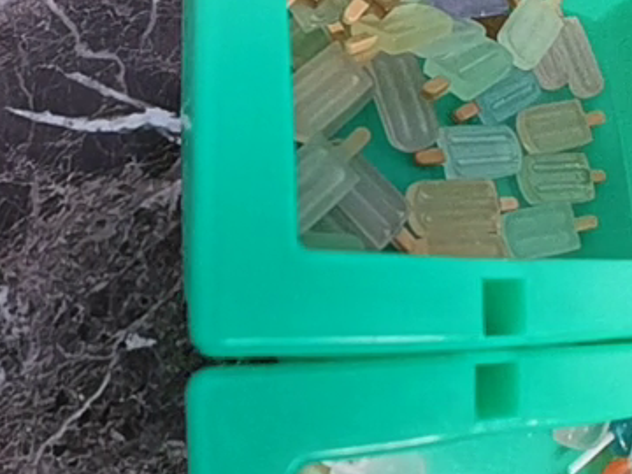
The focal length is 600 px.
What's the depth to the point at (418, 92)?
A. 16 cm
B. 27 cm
A
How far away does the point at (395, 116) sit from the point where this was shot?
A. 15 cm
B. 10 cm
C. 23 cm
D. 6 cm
A
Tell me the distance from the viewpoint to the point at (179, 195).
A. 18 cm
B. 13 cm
A
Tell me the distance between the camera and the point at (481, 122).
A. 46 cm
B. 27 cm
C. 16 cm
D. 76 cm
C
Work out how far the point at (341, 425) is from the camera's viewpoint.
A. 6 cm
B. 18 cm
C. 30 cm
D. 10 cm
A
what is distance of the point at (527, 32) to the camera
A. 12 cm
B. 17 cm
B
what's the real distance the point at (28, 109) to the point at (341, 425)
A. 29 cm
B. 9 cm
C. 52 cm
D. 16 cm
D
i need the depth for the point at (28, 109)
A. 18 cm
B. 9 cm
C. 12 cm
A
